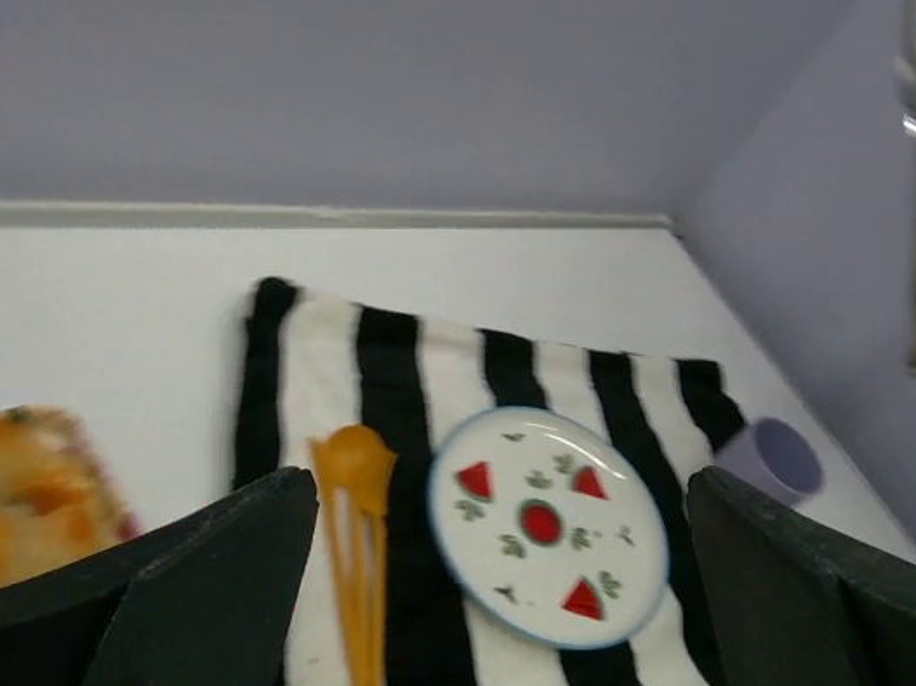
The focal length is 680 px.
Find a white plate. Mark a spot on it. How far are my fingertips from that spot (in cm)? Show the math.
Where the fingertips would meet: pixel (499, 472), depth ≈ 14.9 cm
White plate: pixel (546, 520), depth ≈ 53.3 cm
Forward = object depth - fingertip depth = 53.3 - 14.9 = 38.4 cm
Right of the fingertips ≈ 2.2 cm
Down from the fingertips ≈ 7.9 cm
Straight-line distance = √(forward² + right² + down²) = √(38.4² + 2.2² + 7.9²) = 39.3 cm
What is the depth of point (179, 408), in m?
0.453
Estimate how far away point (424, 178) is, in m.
0.692
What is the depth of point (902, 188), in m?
0.775
